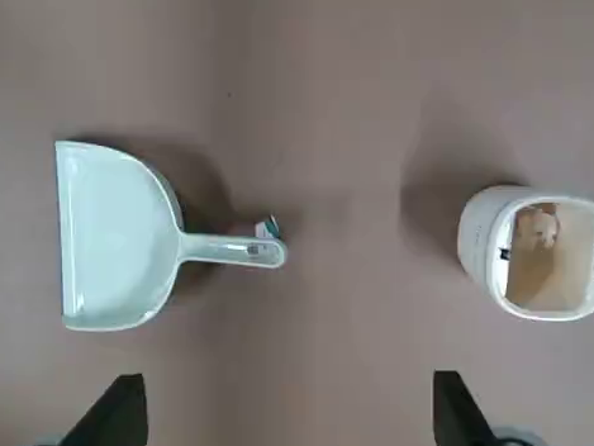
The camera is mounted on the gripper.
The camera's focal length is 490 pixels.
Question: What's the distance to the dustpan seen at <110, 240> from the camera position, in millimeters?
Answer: 626 millimeters from the camera.

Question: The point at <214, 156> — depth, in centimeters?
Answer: 60.9 centimeters.

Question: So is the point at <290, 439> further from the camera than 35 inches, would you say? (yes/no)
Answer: no

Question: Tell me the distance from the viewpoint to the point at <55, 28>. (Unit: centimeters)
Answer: It's 58.9 centimeters away.

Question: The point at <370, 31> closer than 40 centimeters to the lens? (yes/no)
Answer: no

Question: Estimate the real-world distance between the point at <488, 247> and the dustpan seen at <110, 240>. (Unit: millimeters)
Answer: My estimate is 448 millimeters.

